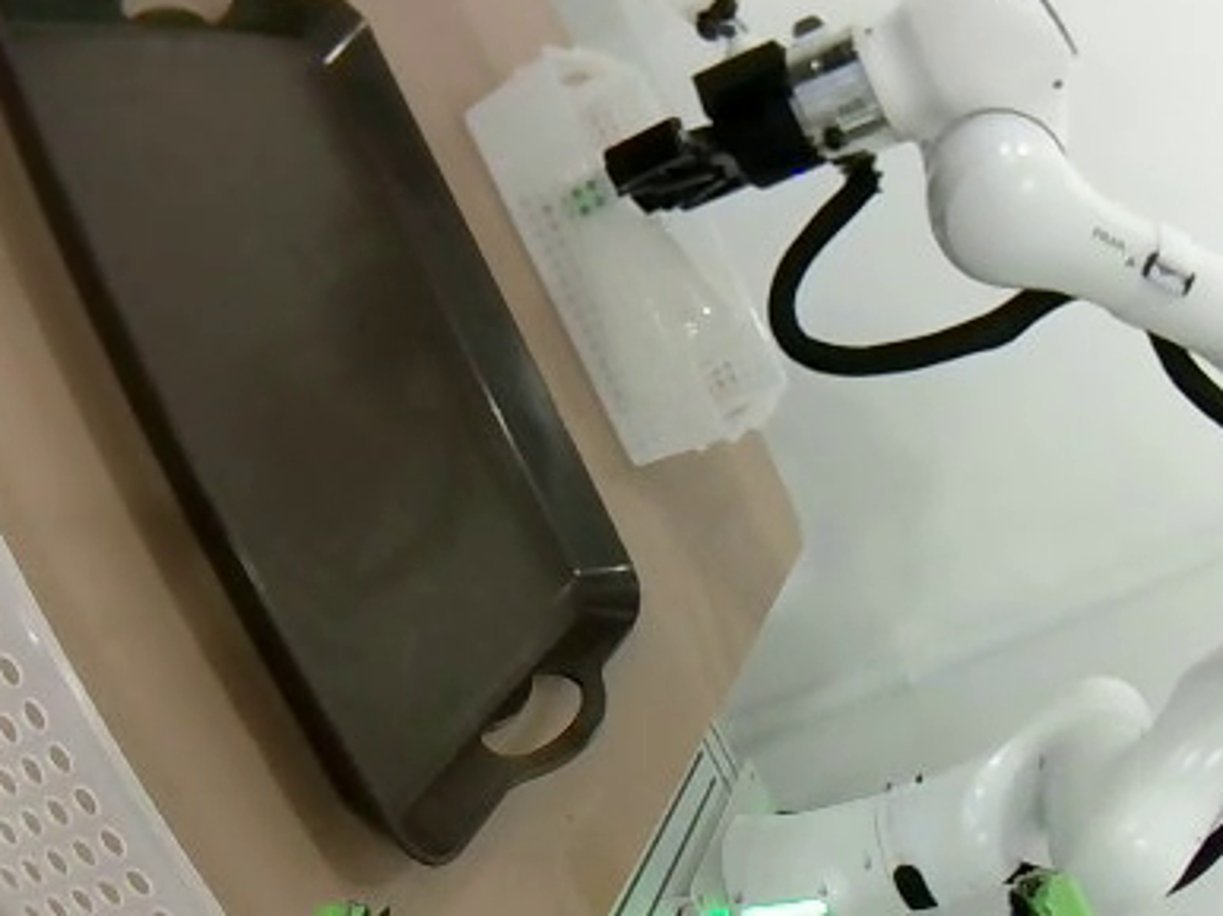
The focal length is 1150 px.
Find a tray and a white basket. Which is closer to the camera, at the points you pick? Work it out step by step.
Tray: pixel (337, 394), depth ≈ 50.1 cm
White basket: pixel (682, 362), depth ≈ 74.3 cm
Compare the depths: 50.1 < 74.3
Answer: tray
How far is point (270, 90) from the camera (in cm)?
51.9
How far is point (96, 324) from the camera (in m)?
0.38
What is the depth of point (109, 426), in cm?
37.4
